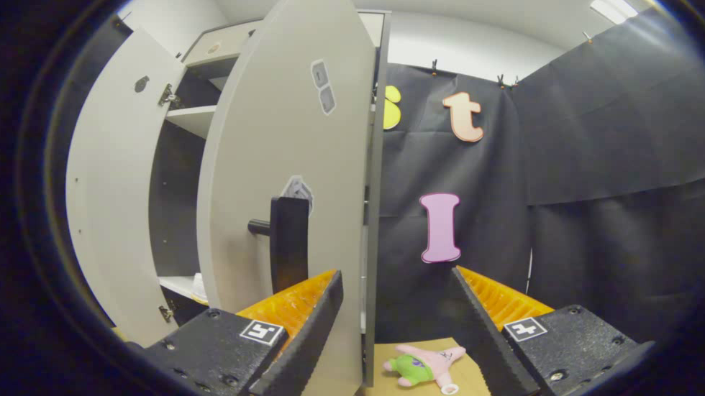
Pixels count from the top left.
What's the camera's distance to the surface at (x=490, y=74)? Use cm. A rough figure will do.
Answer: That's 92 centimetres.
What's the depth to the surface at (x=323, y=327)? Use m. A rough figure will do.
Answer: It's 0.10 metres away.
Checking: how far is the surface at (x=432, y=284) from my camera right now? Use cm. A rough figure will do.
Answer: I'd estimate 79 centimetres.
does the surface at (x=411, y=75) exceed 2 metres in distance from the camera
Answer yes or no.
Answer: no
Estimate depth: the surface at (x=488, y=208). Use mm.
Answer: Estimated at 802 millimetres.
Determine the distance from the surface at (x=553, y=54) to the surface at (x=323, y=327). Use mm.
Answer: Best guess: 2151 millimetres.
